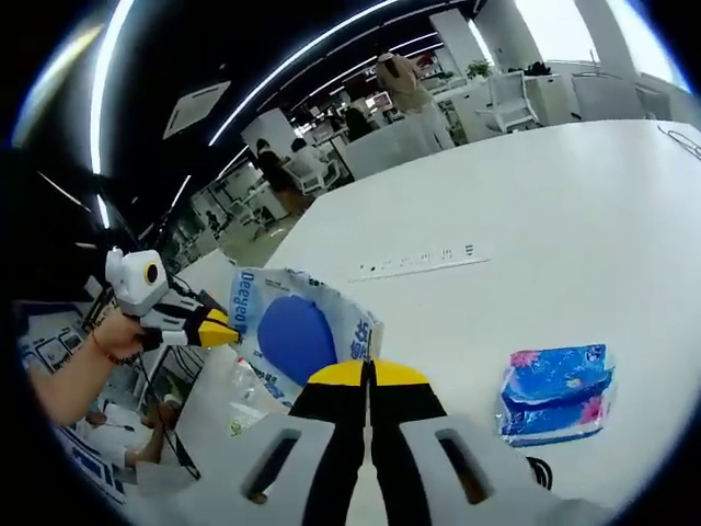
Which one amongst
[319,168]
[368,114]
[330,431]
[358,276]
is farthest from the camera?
[319,168]

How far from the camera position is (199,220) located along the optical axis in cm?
460.2

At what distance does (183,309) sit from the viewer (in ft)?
0.717

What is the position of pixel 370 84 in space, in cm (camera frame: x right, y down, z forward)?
(10.2, -236.1, 257.0)

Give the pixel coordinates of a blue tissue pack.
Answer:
(553, 395)

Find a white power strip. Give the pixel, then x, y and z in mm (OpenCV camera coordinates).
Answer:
(422, 260), at (111, 9, 429)

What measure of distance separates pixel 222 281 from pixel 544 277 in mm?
2283

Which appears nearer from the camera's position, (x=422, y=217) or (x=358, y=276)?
(x=358, y=276)

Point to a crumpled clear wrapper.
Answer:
(245, 395)

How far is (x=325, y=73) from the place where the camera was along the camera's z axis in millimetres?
4063

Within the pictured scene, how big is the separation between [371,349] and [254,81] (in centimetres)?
472.6

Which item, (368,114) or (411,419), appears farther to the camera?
(368,114)

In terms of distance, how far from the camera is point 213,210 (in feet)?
15.528

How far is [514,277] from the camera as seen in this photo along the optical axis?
11.48 inches

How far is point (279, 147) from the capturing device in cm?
477.0

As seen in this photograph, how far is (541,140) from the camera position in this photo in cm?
51.4

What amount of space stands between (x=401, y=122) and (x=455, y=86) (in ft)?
11.139

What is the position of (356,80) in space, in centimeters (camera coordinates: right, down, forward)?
(-9.6, -244.4, 255.8)

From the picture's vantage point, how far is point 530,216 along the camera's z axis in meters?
0.351

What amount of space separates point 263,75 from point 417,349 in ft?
15.282
